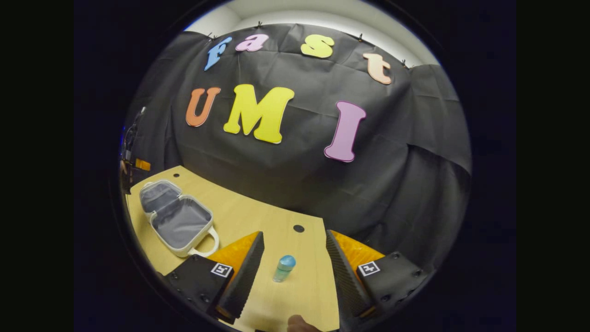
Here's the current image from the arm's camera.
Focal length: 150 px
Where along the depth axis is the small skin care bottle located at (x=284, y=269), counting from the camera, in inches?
12.1 inches
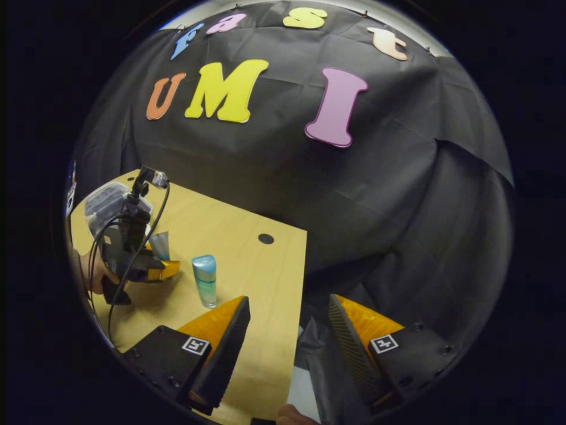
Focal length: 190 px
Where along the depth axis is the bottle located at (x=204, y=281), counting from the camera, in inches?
11.8 inches
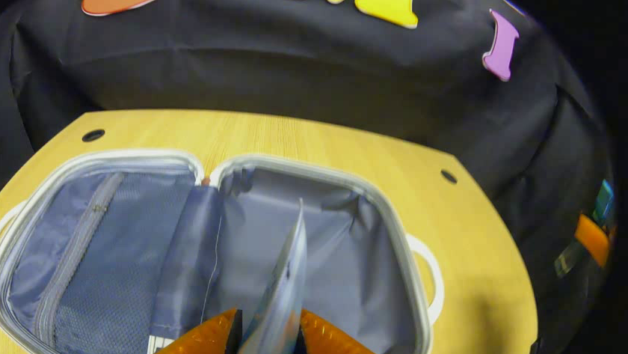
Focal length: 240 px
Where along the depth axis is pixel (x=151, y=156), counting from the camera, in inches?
9.1 inches
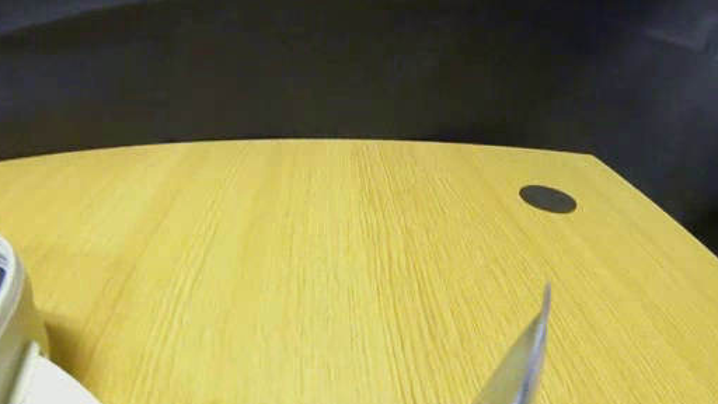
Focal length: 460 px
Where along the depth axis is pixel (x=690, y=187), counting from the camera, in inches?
19.3 inches
